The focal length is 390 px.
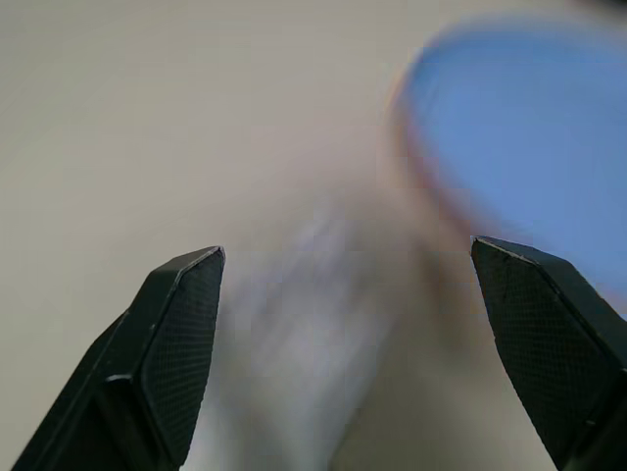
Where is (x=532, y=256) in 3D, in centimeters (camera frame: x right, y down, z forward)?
(4.5, 0.5, 7.8)

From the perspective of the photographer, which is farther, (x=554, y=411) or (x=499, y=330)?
(x=499, y=330)

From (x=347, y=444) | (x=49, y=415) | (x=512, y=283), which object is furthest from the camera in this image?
(x=347, y=444)

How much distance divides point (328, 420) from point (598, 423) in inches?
2.84

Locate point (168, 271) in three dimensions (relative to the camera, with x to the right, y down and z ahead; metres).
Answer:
(-0.028, 0.007, 0.075)

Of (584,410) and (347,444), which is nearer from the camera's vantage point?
(584,410)

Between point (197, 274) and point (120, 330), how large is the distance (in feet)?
0.070

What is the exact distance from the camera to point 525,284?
3.03 inches

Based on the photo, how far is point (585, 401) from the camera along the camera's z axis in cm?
6.1

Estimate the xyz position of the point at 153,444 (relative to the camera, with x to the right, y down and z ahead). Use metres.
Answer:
(-0.026, 0.034, 0.063)

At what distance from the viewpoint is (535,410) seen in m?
0.075

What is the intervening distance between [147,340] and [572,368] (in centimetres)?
7.0

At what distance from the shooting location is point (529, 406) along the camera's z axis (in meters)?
0.076

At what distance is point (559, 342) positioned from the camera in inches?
2.63

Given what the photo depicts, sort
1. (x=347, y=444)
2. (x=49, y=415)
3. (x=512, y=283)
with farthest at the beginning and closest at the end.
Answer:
1. (x=347, y=444)
2. (x=512, y=283)
3. (x=49, y=415)

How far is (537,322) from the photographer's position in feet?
0.239

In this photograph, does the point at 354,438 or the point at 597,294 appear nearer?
the point at 597,294

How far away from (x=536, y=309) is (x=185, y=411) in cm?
6.9

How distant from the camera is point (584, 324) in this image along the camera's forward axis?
6.2 cm

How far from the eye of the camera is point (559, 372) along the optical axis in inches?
2.63

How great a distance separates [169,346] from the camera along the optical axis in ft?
0.219

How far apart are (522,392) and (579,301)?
2.5cm
